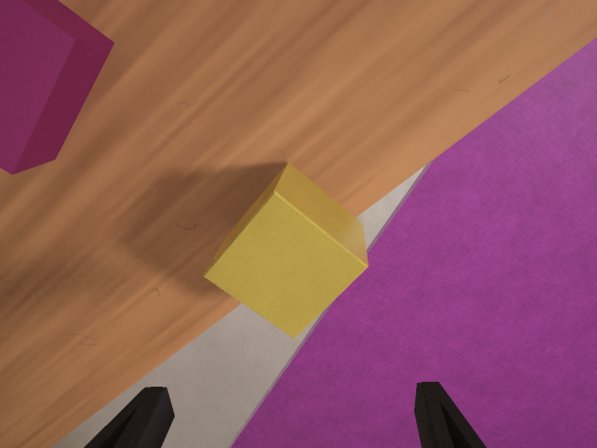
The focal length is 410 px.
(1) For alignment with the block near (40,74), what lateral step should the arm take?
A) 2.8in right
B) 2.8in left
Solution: B
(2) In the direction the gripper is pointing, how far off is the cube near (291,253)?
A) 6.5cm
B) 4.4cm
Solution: B
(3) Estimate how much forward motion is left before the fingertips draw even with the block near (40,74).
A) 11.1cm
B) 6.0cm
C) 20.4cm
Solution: B
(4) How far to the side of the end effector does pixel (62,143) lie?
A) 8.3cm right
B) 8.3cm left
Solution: B
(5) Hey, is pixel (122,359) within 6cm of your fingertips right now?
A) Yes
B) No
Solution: B
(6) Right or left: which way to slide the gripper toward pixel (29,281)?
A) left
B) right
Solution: A
